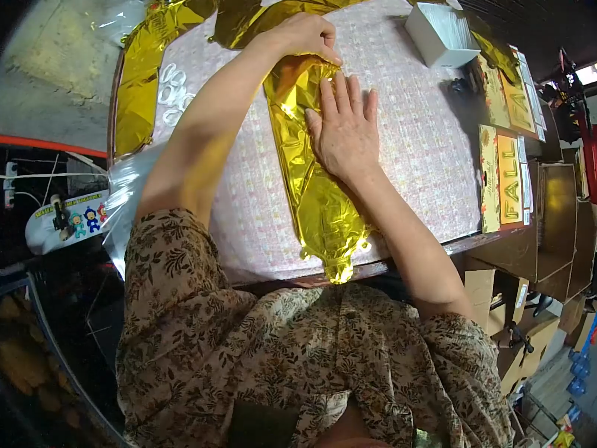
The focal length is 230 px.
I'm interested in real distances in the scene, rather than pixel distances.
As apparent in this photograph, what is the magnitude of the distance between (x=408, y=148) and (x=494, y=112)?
190 millimetres

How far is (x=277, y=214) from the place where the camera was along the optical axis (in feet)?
1.134

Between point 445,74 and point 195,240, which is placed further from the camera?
point 445,74

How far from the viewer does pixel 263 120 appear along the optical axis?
338 mm

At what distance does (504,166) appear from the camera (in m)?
0.294

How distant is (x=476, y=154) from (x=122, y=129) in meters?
0.698

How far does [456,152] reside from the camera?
315 mm

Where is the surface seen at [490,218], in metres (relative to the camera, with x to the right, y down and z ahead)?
(0.344, -0.009, 0.309)

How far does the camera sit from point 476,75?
0.267 metres

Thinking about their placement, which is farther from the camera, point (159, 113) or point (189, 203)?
point (159, 113)

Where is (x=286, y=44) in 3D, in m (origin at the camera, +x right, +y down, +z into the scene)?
(-0.019, -0.235, 0.233)

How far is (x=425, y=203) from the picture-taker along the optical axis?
0.329 meters

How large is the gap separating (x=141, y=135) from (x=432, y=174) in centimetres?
53.0

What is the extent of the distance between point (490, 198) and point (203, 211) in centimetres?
45.1

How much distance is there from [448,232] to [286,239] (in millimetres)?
272

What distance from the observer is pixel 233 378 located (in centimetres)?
16.4

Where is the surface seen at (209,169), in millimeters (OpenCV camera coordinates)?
(-87, -53, 209)

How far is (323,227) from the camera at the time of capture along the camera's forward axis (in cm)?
34.4

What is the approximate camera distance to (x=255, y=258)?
1.150 feet

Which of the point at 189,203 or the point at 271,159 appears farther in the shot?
the point at 271,159

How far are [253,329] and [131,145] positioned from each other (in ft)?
1.346
